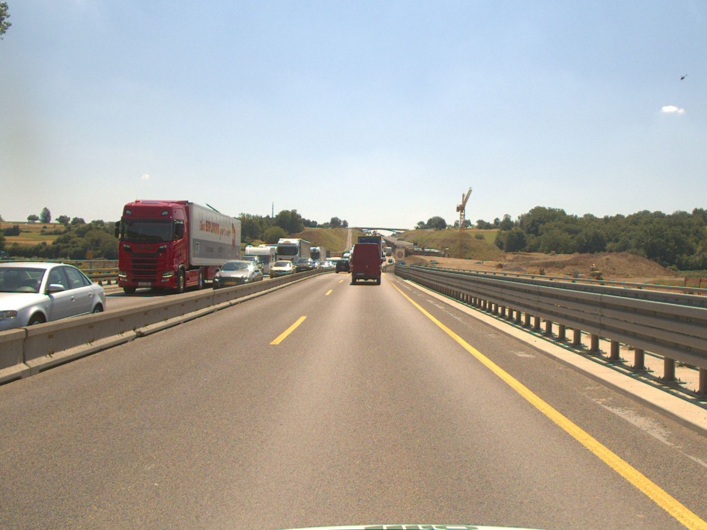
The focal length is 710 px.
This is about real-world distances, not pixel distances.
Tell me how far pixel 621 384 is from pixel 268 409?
14.6 ft

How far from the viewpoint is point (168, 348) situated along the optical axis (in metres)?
12.7

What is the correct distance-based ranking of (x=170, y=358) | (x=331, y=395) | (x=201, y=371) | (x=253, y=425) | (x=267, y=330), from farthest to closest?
(x=267, y=330)
(x=170, y=358)
(x=201, y=371)
(x=331, y=395)
(x=253, y=425)

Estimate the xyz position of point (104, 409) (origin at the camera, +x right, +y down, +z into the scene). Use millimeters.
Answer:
(-2575, 1425, 7497)

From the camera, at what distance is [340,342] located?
13950 millimetres

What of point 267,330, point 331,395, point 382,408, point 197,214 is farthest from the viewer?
point 197,214

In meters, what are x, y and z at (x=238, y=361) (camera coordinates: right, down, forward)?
(-1.77, 1.42, 11.06)

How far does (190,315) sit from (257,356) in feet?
23.3

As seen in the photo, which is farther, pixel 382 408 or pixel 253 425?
pixel 382 408

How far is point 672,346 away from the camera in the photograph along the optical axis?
8.54 meters

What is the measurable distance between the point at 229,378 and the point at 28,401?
248cm

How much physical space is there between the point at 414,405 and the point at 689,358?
3.21 m

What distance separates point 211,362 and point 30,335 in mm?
2535

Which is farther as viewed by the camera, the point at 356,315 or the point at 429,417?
the point at 356,315

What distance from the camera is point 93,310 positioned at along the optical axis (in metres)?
13.8

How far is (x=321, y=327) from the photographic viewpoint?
16.9 m

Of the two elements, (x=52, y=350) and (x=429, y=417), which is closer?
(x=429, y=417)

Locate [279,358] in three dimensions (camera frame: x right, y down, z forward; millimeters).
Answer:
(-1180, 1422, 11474)

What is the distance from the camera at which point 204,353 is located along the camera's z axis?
12071mm

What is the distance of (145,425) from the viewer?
22.2 ft

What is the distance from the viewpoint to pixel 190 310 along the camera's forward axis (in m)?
18.6

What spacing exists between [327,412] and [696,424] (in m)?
3.64

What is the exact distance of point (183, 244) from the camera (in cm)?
3245
